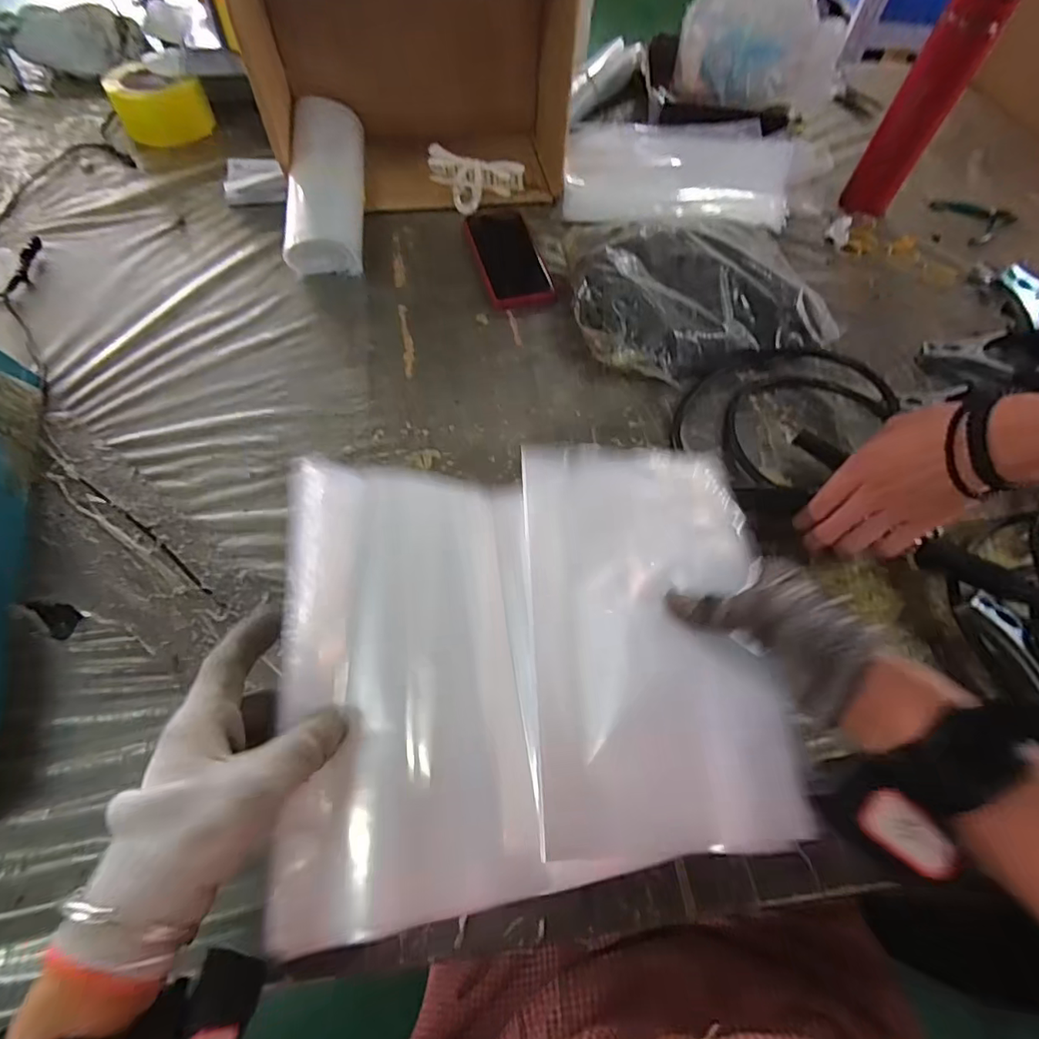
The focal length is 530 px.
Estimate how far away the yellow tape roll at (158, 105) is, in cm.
76.2
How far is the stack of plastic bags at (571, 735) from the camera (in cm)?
33.8
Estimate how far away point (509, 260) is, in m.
0.647
